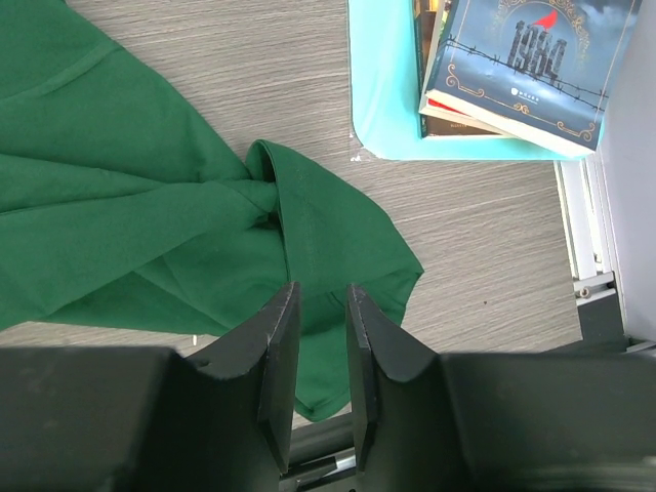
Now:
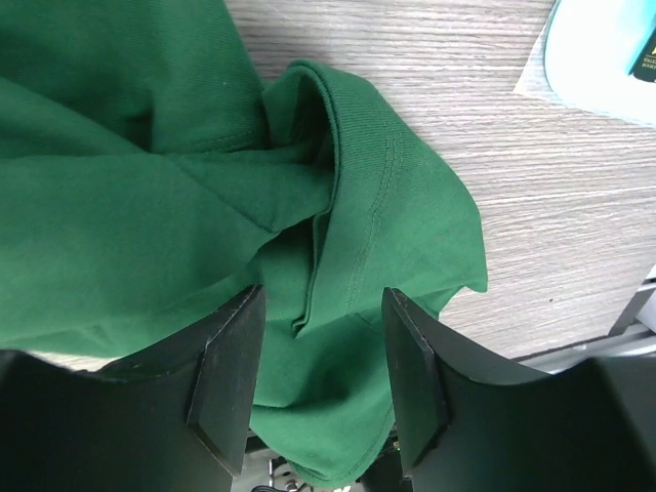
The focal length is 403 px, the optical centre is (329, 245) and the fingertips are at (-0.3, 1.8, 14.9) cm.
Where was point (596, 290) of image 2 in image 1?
[526, 290]
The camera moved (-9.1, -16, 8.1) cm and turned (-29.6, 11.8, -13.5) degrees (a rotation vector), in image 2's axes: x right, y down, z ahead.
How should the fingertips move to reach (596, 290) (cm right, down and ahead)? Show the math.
Same point in image 1: (526, 290)
Lens distortion: small
With the camera's turn undone = (526, 290) rotated by (29.6, -11.8, 13.5) degrees = (447, 114)
Shift in y = 114 - 290 = -176 px
Pixels from centre = 114 - 245 = -131 px
Depth = (focal length * move down - pixels from centre * move ahead) / shift = (403 * (-16) - (-131) * 8.1) / (-176) = (-6448 - (-1061.1)) / (-176) = -5386.9 / (-176) = 30.6 cm
Right of the camera: about 20.5 cm
Down from the camera: about 3.5 cm
From the fingertips = (right, down, depth) - fingertips = (20.5, 3.5, 30.6) - (-0.3, 1.8, 14.9) = (20.8, 1.7, 15.7) cm
If I closed now, would that point be between the fingertips? no
